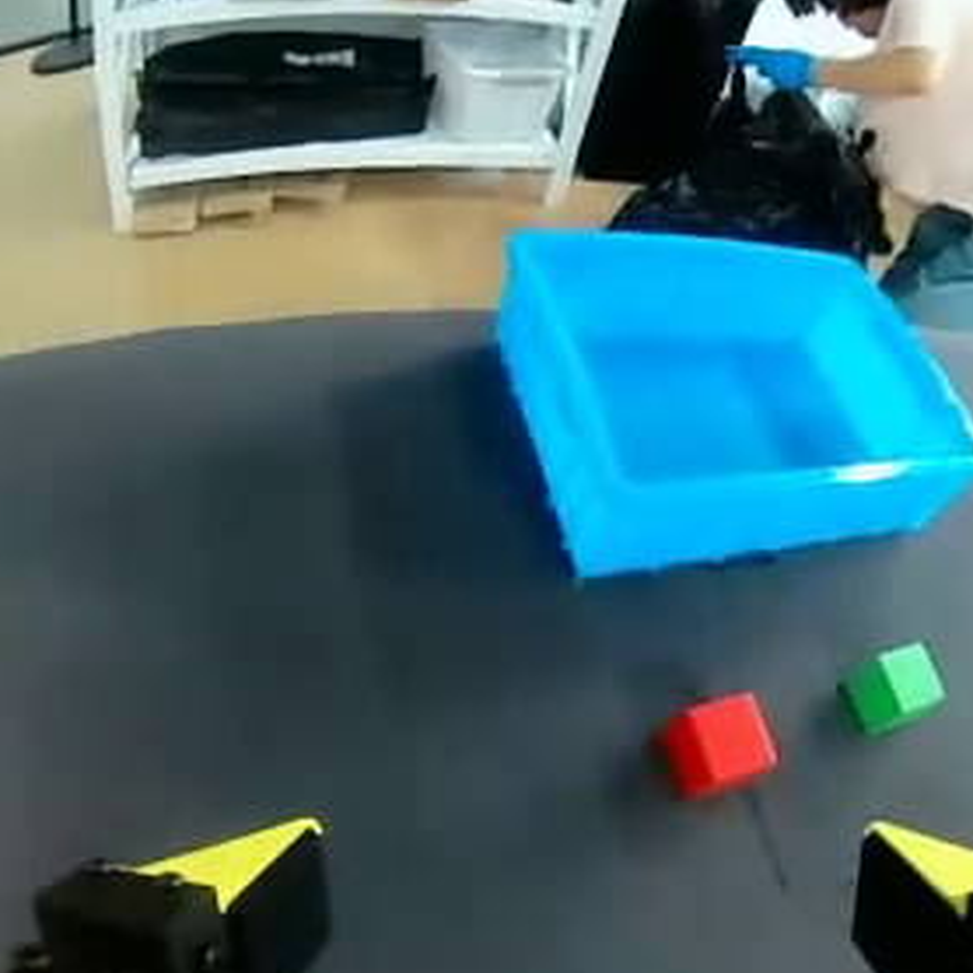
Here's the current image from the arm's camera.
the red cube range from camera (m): 0.27
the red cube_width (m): 0.04
